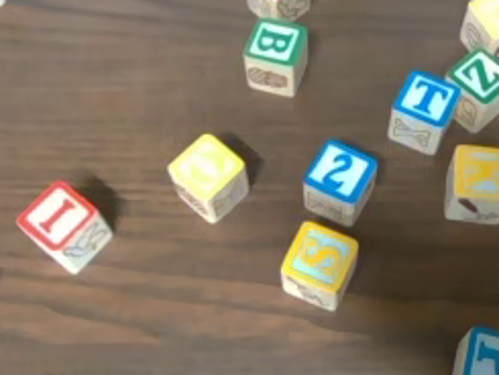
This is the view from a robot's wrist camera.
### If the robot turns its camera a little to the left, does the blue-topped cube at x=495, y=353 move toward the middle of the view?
no

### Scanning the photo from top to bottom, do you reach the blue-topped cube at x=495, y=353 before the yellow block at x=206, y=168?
no

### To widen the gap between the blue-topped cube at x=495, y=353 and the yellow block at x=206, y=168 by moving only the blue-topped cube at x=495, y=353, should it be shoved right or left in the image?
right

